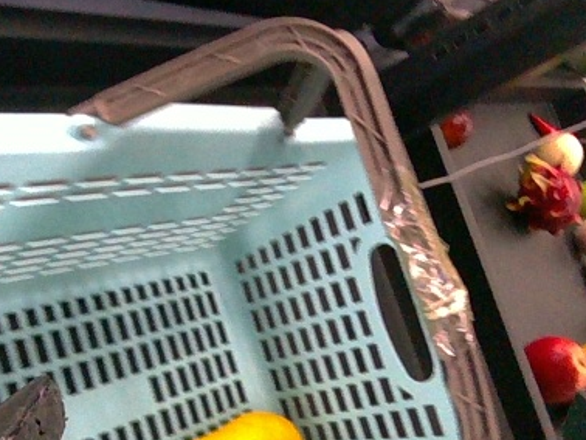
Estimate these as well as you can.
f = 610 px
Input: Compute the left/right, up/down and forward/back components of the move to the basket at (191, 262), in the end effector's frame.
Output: left: 0.071 m; down: 0.190 m; forward: 0.401 m
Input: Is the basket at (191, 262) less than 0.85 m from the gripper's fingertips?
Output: yes
